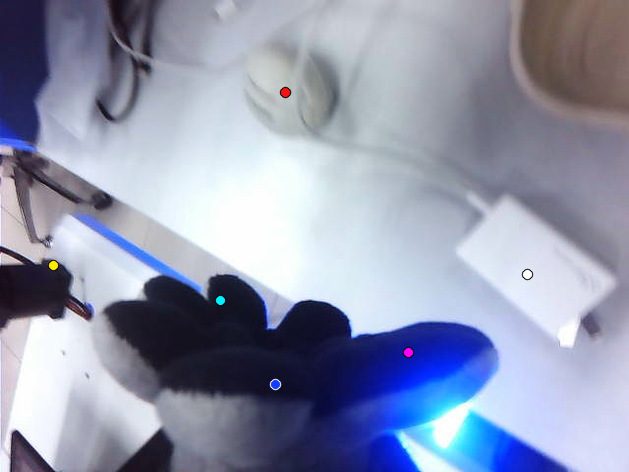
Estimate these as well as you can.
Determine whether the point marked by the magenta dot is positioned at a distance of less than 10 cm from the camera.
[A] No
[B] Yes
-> [B] Yes
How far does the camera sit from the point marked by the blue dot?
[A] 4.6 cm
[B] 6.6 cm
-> [B] 6.6 cm
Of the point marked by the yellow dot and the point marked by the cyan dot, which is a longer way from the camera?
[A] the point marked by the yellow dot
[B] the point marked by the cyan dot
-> [A] the point marked by the yellow dot
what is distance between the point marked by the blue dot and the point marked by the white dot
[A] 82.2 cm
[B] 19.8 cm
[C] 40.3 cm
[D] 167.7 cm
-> [B] 19.8 cm
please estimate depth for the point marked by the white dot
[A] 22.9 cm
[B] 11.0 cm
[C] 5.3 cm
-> [A] 22.9 cm
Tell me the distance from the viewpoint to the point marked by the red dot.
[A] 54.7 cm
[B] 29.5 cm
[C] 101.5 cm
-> [B] 29.5 cm
